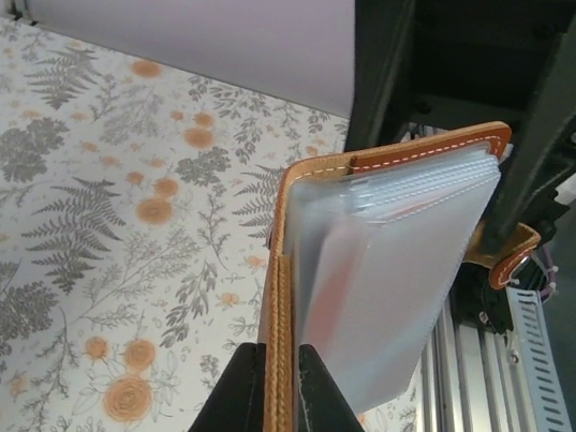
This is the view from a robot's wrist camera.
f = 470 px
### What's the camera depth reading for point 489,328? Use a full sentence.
In camera coordinates, point 489,328 has a depth of 536mm.

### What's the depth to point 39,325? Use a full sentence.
The distance between the camera and point 39,325 comes out to 417mm.

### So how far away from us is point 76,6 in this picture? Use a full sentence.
Seen from the camera, point 76,6 lies at a depth of 754mm.

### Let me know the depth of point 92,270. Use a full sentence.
Point 92,270 appears at a camera distance of 466mm.

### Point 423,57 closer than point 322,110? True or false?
true

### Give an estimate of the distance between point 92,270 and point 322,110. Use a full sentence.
The 3D distance between point 92,270 and point 322,110 comes to 454mm.

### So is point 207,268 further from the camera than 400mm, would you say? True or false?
true

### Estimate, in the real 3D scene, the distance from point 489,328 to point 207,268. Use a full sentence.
Between point 489,328 and point 207,268, the distance is 325mm.

